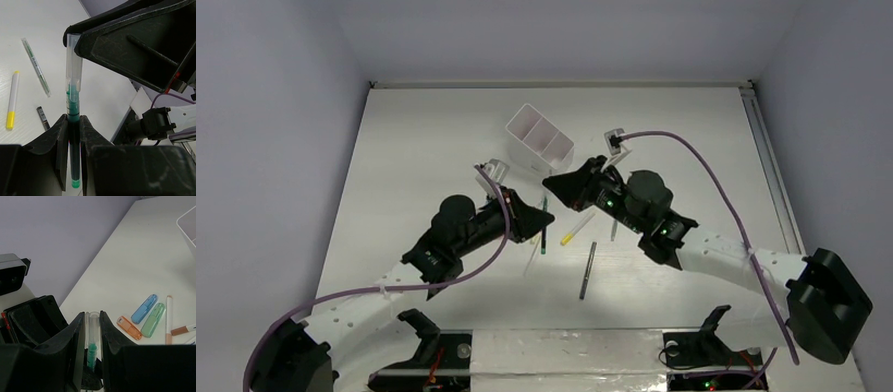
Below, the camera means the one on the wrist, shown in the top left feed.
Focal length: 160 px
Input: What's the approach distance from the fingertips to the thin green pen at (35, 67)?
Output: Approximately 215 millimetres.
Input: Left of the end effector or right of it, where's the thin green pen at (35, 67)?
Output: Left.
